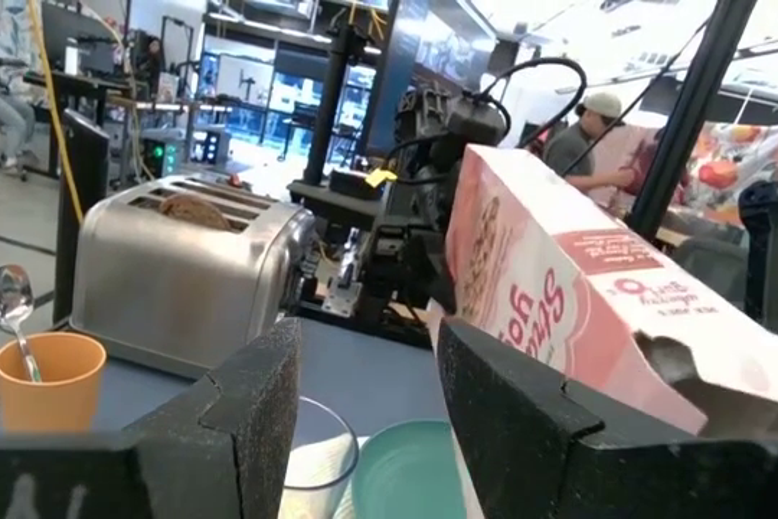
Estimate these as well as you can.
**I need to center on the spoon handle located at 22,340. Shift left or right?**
left

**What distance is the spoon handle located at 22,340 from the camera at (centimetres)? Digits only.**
39.1

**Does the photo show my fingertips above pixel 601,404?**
yes

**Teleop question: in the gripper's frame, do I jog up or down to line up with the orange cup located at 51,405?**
down

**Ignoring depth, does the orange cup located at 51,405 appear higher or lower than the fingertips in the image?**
lower

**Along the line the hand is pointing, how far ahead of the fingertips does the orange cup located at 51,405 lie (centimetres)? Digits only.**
20.3

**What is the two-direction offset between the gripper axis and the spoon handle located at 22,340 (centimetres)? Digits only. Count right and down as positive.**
-27.3, 13.9

